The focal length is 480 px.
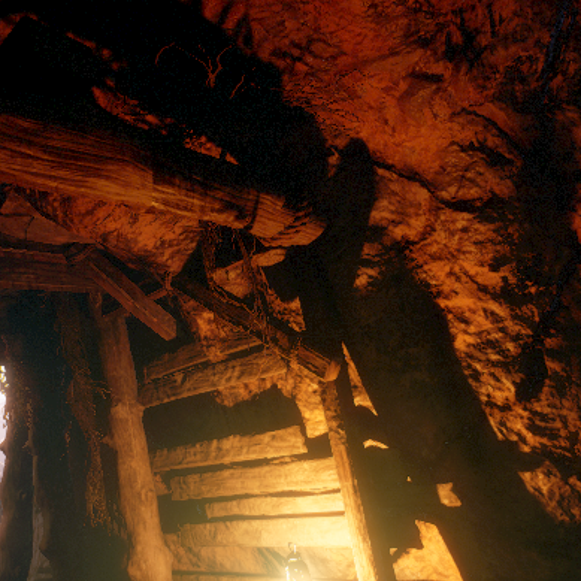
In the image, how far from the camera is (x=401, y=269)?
3.60m

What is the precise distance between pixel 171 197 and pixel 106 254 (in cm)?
260

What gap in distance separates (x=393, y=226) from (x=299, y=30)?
146 cm

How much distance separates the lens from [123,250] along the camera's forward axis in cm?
433

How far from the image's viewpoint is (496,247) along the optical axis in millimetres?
3116

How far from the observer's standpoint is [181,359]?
4.81m

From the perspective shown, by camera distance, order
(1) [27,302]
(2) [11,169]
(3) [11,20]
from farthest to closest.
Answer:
(1) [27,302] → (3) [11,20] → (2) [11,169]

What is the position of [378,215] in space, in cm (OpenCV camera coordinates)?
(65, -53, 360)

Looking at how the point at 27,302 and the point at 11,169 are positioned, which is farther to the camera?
the point at 27,302

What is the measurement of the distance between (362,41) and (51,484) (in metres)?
6.07

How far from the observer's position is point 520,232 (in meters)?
3.10

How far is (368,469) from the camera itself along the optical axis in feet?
11.3

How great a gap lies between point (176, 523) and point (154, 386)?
1691mm

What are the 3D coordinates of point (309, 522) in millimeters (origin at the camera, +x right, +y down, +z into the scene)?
(166, 1969, 3838)

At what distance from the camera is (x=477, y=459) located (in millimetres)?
3395

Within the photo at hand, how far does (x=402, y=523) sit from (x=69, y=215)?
3.40 metres

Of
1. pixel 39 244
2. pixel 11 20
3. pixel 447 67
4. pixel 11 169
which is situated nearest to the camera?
pixel 11 169

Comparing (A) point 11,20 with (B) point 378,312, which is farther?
(B) point 378,312

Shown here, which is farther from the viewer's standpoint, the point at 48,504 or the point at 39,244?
the point at 48,504

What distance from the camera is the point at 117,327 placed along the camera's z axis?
5173 millimetres

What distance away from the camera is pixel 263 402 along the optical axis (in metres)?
4.39

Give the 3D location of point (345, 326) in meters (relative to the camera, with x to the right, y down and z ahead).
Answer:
(0.43, 0.29, 3.69)

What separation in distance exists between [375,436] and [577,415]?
1.48 metres
